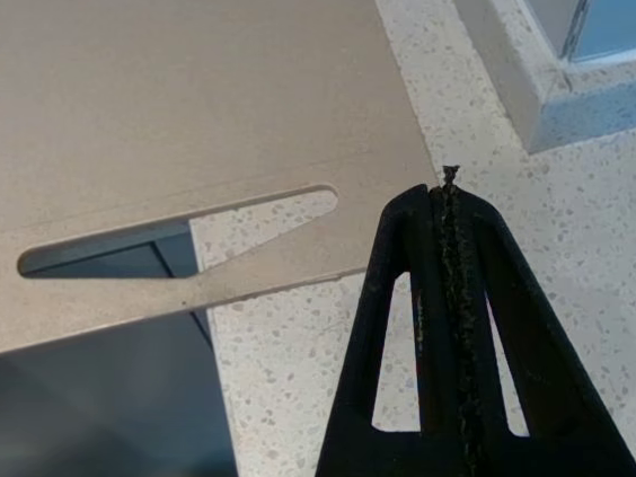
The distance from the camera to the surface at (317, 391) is 12.0 in.
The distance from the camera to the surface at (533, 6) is 12.8 in.
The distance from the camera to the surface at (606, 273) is 12.7 in.
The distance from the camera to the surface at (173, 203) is 13.9 in.
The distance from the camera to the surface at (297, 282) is 12.9 in.
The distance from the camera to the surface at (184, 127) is 14.7 in.
